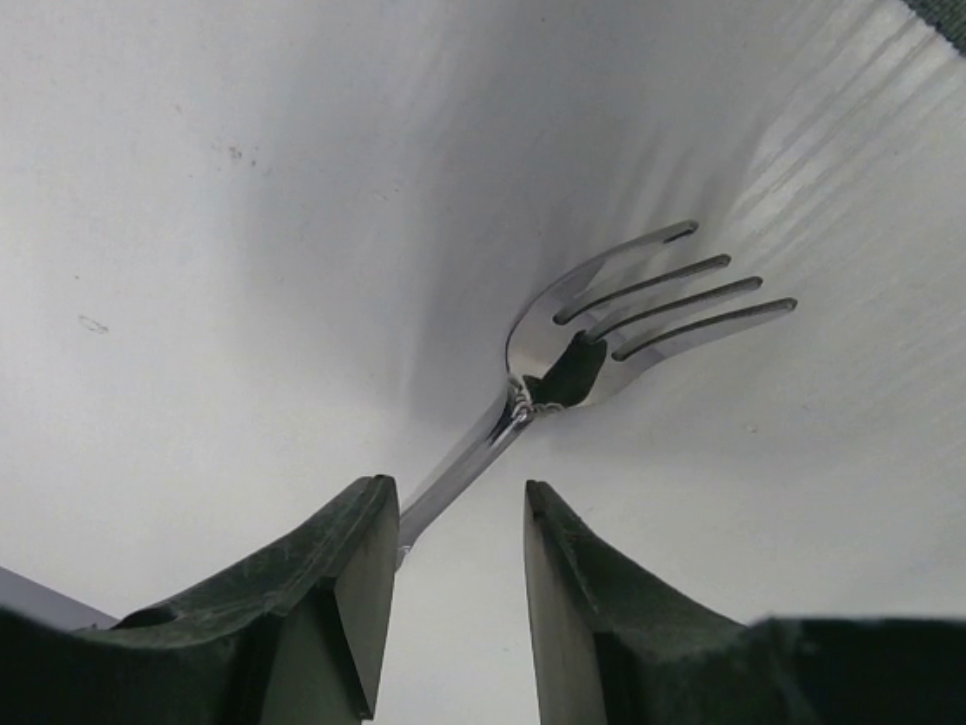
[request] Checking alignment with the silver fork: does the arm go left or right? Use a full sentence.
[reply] To reach the silver fork, the hand has to go right.
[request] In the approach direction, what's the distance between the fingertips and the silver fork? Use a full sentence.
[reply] The approach depth from the fingertips to the silver fork is about 1.7 centimeters.
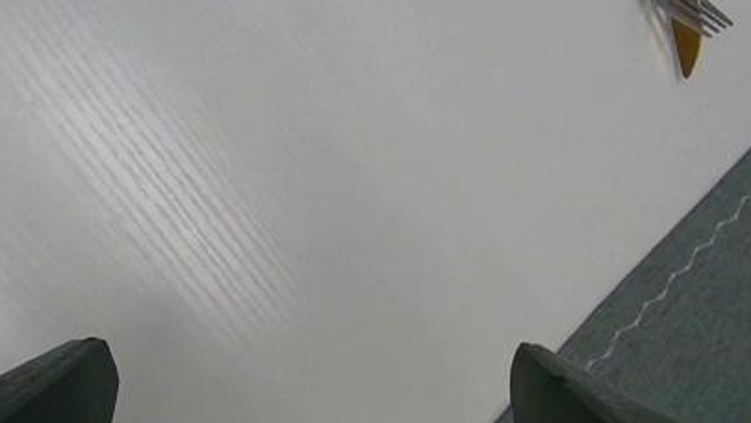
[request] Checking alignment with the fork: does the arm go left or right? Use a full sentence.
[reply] To reach the fork, the hand has to go right.
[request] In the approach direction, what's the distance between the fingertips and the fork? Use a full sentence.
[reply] The approach depth from the fingertips to the fork is about 25.1 centimeters.
